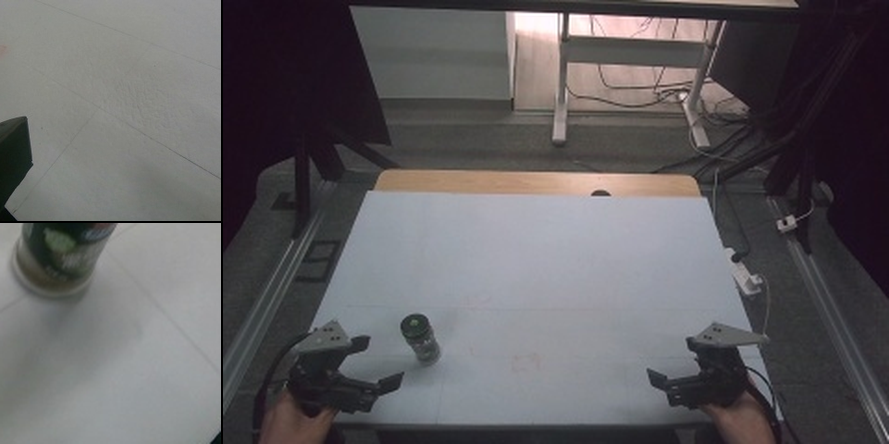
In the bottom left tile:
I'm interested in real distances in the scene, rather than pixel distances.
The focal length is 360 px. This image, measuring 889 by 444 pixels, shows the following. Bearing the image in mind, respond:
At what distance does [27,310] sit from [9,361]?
2.7cm

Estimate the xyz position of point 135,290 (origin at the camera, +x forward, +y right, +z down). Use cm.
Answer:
(19.3, 1.3, -2.3)

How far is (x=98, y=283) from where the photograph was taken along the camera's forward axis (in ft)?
0.61

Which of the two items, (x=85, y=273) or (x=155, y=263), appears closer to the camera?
(x=85, y=273)

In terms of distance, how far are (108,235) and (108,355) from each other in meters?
0.06

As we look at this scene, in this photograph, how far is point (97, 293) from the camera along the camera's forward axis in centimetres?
18.5

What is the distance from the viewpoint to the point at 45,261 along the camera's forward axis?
148 millimetres

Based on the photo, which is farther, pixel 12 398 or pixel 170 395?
pixel 170 395

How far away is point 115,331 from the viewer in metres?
0.18

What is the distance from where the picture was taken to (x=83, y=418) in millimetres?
159

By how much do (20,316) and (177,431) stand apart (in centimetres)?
8.9

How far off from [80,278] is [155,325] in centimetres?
4.8

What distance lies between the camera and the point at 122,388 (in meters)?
0.17

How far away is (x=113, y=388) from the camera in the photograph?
0.17 m

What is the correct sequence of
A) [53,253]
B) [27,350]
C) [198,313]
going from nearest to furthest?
[53,253] → [27,350] → [198,313]

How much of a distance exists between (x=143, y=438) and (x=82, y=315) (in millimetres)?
63

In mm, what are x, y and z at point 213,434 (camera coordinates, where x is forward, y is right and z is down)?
(177, 46, 46)

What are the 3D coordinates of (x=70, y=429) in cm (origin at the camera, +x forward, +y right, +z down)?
(15.6, -1.7, 4.1)

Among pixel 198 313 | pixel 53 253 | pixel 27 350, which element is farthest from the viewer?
pixel 198 313

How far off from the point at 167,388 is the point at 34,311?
73 mm

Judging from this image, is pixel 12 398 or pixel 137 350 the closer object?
pixel 12 398

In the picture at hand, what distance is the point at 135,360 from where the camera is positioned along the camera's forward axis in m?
0.18

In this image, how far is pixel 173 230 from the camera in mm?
217
